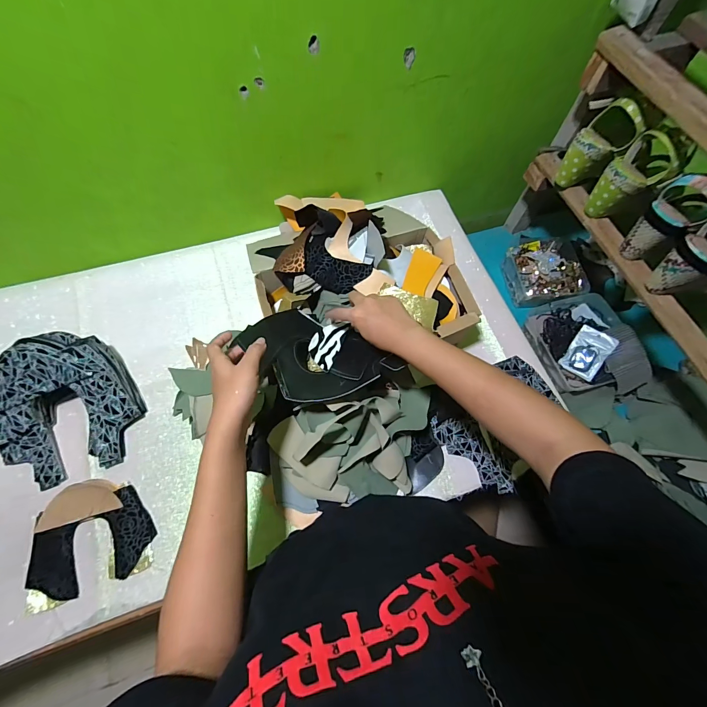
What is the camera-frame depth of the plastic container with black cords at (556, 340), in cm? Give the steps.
Edge pixels: (523, 322), (620, 322)
Real size parallel to the image plane ≈ 20.8 cm
Size in the image = 620 - 523 = 97 px
Focal length ≈ 350 px
Distance = focal length * real size / size in the image = 350 * 20.8 / 97 = 75.1 cm
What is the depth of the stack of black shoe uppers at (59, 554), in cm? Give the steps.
Edge pixels: (33, 535), (156, 535)
Real size parallel to the image plane ≈ 17.6 cm
Size in the image = 156 - 33 = 123 px
Distance = focal length * real size / size in the image = 350 * 17.6 / 123 = 50.1 cm
